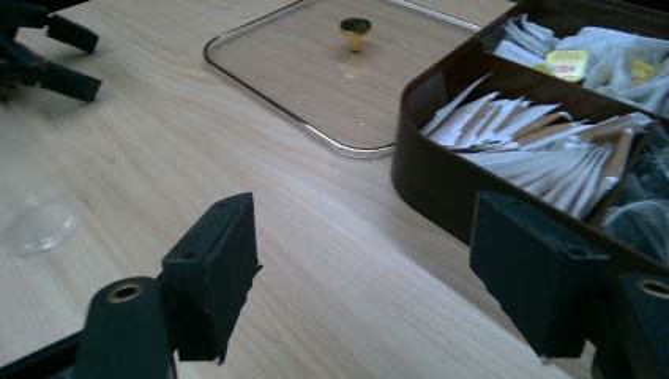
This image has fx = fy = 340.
Operator: ok so the surface at [319, 97] and the surface at [390, 147], which one is further away from the camera in this shot
Robot: The surface at [319, 97] is the more distant one.
Operator: Can you tell how far the surface at [276, 330] is from the camera?
Robot: Approximately 0.186 m.
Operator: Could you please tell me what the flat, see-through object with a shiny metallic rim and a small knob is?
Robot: It is a clear lid.
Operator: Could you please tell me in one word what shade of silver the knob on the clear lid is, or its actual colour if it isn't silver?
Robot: Gold
Operator: Can you see whether the surface at [27, 239] or the surface at [256, 322] is farther from the camera?
Robot: The surface at [27, 239], by depth.
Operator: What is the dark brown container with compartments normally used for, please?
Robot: It is normally used for storing and sorting small items such as packets.
Operator: Does the camera see the lid at [316, 87] from a shorter distance than the box at [426, 169]?
Robot: no
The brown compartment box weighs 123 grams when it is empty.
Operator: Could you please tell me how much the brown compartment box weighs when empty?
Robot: 123 grams
